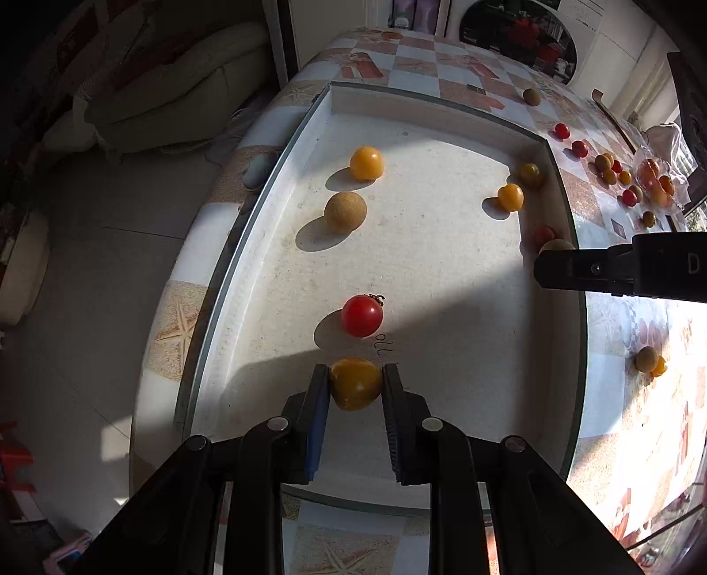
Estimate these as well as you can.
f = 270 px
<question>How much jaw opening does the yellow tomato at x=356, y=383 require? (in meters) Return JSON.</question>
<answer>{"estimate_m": 0.021}</answer>
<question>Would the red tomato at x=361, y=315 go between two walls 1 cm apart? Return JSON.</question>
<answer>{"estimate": false}</answer>
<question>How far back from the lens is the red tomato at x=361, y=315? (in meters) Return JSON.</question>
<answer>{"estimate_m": 0.137}</answer>
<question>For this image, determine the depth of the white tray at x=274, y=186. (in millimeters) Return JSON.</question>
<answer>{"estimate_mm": 155}</answer>
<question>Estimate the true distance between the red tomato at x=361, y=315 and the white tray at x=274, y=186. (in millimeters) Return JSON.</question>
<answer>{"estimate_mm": 97}</answer>
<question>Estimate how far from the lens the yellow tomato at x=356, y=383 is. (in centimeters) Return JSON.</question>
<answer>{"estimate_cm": 10.7}</answer>
